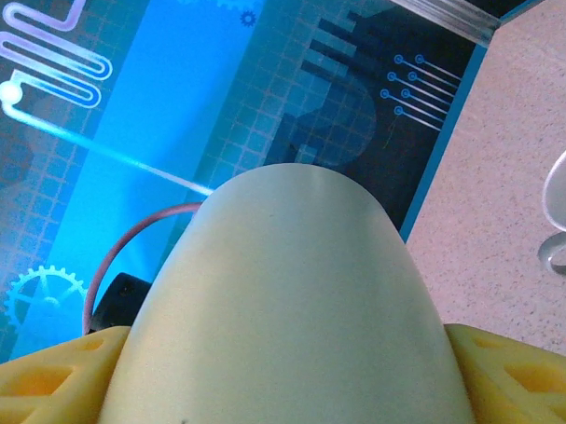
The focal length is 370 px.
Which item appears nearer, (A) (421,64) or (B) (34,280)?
(B) (34,280)

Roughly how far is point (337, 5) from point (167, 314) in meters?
0.759

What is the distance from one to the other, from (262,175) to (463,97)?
0.710m

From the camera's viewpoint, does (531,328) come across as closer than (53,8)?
Yes

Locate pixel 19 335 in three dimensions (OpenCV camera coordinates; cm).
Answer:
(-49.3, 23.2, 67.2)

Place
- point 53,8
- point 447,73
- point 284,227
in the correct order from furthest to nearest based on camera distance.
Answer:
point 447,73 → point 53,8 → point 284,227

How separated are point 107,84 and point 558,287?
72.1 centimetres

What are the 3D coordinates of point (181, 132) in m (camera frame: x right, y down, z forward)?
(-0.188, -0.146, 0.672)

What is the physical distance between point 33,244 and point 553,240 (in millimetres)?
767

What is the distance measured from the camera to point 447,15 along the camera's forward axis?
2.297 feet

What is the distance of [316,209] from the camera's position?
3.55 inches

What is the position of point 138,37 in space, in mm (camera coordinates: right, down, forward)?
(-262, -316, 653)

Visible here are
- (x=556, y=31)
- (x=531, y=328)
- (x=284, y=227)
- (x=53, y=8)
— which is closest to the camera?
(x=284, y=227)

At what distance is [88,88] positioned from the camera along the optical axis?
64.8cm

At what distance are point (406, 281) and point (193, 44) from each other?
0.697 m

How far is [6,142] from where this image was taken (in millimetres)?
640

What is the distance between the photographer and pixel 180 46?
66.3 cm

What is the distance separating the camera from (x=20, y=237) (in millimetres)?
657

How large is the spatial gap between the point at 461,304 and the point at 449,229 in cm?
13.0

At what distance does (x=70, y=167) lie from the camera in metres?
0.655

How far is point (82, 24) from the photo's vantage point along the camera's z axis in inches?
25.23

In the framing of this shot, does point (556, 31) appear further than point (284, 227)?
Yes

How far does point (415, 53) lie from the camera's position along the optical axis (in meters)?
0.716
